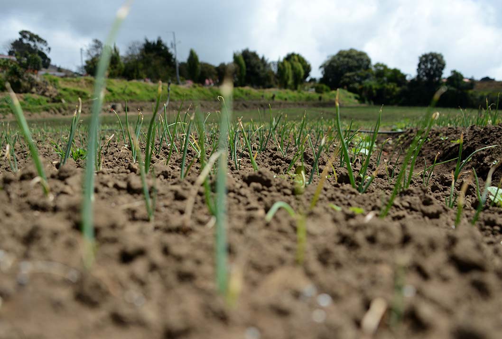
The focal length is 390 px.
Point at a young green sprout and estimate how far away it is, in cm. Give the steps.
Location: (27, 138)
Opposite edges: (7, 82), (48, 196)
Apparent size = √((48 - 7)² + (196 - 82)²) = 121 px
Actual size ≈ 14.0 cm
Distance from the camera = focal length × actual size / apparent size = 390 × 14.0 / 121 = 45.1 cm
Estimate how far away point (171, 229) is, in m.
0.447
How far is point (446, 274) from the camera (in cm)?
43.4
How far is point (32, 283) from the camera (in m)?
0.427
